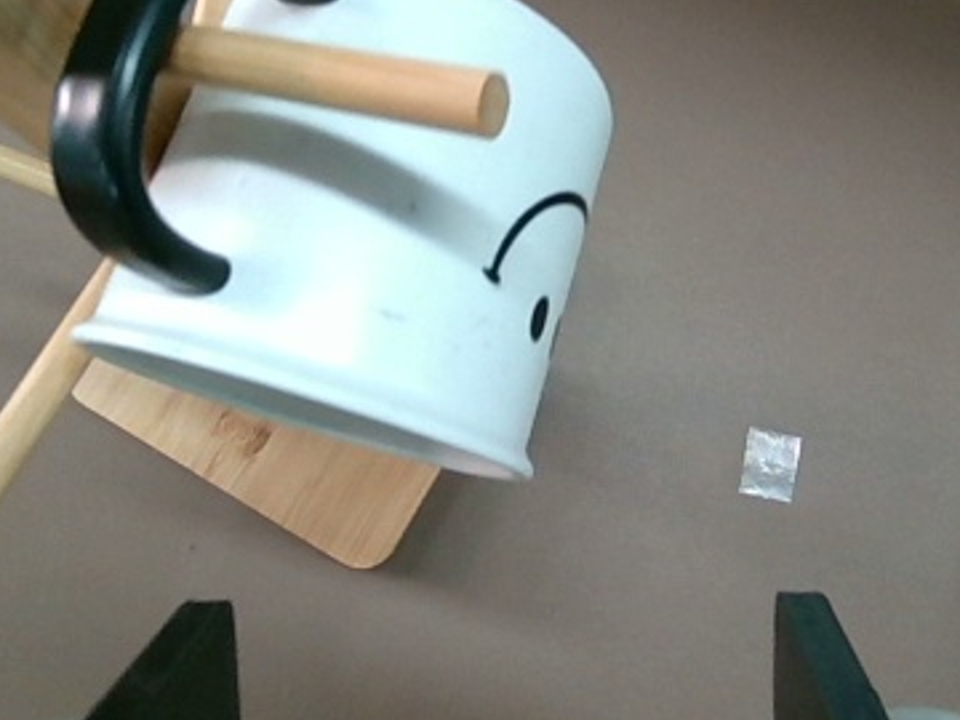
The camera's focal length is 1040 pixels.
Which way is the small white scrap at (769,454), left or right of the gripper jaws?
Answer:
right
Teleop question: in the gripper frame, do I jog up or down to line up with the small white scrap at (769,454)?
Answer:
down
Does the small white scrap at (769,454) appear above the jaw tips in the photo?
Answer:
yes
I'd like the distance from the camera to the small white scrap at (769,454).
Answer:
roughly 463 mm
